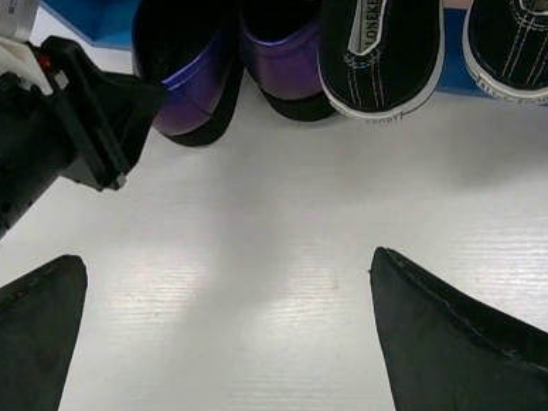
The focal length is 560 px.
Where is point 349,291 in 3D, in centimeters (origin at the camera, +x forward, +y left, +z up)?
(43.7, -5.7, -6.6)

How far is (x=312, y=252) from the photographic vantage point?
452mm

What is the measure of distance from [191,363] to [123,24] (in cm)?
32.9

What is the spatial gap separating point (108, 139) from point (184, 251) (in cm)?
16.8

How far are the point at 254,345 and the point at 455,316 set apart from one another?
1.200 feet

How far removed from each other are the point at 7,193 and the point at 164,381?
237 mm

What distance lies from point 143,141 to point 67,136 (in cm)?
7.8

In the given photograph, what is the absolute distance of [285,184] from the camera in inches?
18.50

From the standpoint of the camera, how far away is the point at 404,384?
12.3 centimetres

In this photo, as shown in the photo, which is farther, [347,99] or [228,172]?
[228,172]

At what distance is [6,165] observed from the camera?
286mm

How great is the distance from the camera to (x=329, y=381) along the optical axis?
427 mm

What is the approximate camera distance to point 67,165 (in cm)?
32.6

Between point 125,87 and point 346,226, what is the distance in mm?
203

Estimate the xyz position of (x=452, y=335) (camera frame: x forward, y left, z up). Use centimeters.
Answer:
(9.4, -2.9, -2.1)

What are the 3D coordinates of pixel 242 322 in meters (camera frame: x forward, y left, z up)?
(0.456, 0.026, -0.095)

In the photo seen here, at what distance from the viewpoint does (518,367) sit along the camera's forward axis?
0.075 meters

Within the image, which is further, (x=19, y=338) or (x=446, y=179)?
(x=446, y=179)

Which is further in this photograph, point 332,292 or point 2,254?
point 2,254

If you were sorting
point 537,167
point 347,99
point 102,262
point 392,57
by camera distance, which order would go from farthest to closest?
point 102,262 > point 537,167 > point 347,99 > point 392,57

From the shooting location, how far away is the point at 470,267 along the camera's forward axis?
1.364 feet

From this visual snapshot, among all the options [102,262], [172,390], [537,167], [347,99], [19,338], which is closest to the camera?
[19,338]

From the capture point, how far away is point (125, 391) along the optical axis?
47.1 cm
